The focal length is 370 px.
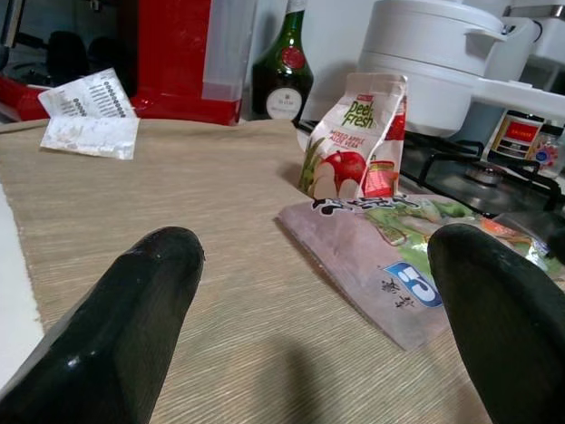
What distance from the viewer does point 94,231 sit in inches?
8.17

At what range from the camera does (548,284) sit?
0.07 metres

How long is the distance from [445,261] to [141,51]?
1.182 feet

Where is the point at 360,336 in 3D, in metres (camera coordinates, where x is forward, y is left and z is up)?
(0.171, -0.036, -0.058)

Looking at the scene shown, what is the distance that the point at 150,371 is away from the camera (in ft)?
0.23

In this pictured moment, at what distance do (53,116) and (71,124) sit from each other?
0.02 meters

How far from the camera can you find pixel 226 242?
0.23m

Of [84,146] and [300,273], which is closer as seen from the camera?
[300,273]

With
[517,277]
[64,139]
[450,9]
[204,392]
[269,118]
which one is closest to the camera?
[517,277]

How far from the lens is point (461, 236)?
0.09 metres

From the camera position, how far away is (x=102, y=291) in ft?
0.22

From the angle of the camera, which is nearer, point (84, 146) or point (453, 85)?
point (84, 146)

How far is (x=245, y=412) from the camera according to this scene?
12.4 centimetres

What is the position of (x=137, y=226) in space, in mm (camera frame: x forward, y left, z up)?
(222, 87, -9)

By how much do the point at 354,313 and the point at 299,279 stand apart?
35 millimetres

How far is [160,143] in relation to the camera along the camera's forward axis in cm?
36.6

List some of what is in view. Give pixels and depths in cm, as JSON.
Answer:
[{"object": "woven mat", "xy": [219, 267], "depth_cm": 20.0}]

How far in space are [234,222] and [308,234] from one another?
53mm
